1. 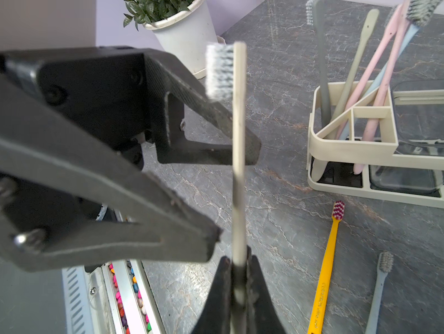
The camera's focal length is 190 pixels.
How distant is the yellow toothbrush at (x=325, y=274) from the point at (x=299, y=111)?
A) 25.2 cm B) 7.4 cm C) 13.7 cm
A
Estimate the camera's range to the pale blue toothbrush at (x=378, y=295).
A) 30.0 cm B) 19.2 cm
B
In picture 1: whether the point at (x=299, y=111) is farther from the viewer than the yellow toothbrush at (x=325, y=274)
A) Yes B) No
A
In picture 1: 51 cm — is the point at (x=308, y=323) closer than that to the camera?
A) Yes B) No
A
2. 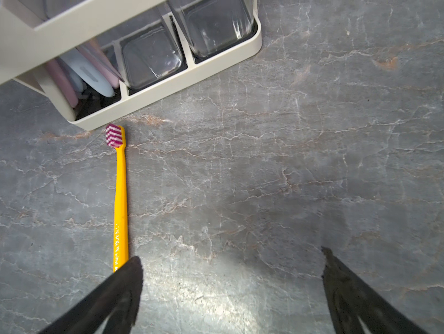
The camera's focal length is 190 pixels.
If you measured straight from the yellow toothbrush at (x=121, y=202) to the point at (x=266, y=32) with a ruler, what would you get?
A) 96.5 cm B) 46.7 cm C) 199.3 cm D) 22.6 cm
D
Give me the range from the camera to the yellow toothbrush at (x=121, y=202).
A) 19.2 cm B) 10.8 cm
A
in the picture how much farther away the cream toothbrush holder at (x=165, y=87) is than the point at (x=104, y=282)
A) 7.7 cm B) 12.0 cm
B
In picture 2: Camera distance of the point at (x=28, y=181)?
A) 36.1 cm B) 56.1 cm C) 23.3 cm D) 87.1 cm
C
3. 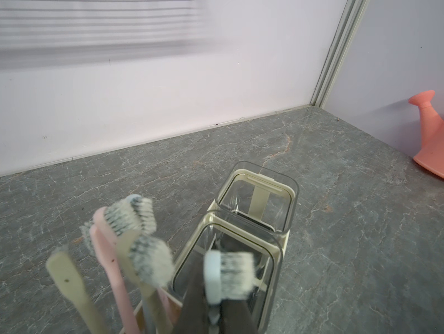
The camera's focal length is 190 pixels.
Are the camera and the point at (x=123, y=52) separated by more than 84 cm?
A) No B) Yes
A
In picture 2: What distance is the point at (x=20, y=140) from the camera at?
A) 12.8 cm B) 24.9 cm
B
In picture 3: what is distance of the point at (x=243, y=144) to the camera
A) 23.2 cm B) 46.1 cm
B
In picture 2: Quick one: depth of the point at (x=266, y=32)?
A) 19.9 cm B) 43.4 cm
A
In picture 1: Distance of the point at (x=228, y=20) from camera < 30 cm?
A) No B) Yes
A
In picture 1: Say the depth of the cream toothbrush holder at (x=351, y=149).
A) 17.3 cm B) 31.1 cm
A
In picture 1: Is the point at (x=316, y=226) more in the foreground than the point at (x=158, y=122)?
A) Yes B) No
B
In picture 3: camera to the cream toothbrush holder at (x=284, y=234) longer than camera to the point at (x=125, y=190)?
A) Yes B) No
B
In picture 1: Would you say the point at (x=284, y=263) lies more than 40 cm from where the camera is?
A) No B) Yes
A
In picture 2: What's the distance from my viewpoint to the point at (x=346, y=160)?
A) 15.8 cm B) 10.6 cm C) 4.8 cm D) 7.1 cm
A
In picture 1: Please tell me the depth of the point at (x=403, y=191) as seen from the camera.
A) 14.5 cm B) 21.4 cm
B
